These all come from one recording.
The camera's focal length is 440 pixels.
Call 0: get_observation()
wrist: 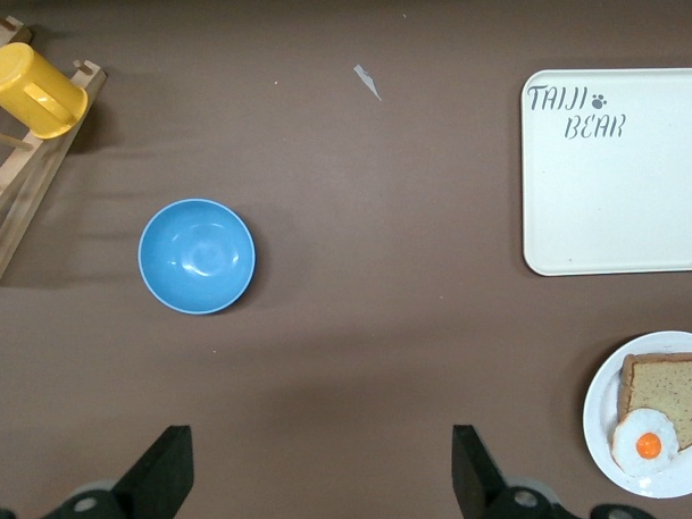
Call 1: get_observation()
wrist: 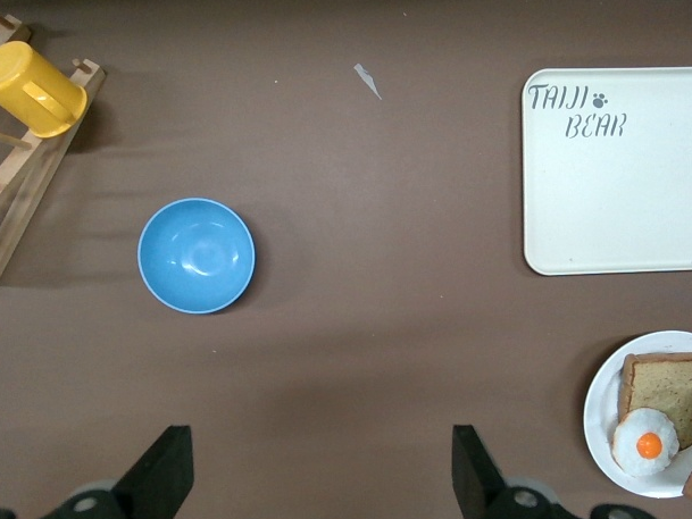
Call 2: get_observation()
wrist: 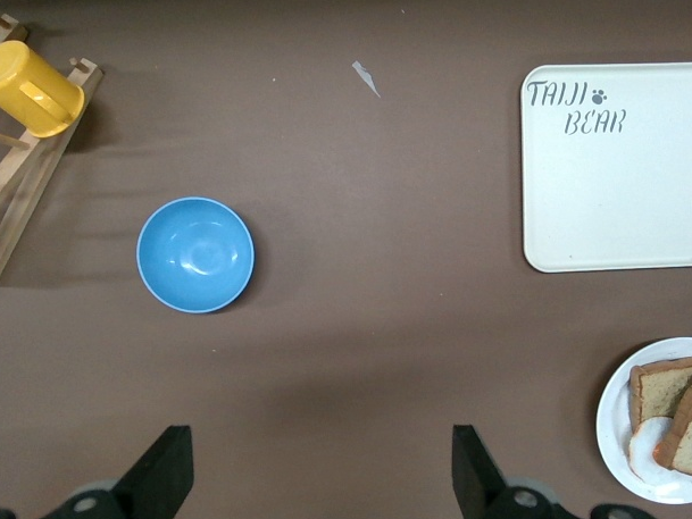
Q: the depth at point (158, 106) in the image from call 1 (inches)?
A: 21.7 inches
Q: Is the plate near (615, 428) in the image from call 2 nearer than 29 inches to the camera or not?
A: Yes
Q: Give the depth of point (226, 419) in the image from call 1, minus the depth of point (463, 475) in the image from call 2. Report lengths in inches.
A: 17.1 inches
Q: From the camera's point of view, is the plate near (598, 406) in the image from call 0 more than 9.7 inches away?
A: Yes
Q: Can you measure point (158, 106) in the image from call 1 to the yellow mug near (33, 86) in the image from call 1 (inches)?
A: 5.2 inches
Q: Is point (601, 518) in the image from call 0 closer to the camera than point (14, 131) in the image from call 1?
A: Yes
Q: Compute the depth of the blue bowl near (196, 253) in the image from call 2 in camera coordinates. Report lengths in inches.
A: 21.5 inches
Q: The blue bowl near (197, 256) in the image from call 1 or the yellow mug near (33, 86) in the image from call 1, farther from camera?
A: The blue bowl
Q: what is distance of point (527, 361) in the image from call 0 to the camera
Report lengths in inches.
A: 22.7 inches
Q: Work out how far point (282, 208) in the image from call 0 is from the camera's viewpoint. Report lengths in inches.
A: 22.1 inches
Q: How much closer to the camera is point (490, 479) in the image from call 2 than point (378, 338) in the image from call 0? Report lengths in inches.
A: 18.0 inches
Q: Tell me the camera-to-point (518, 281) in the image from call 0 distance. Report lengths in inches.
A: 22.6 inches
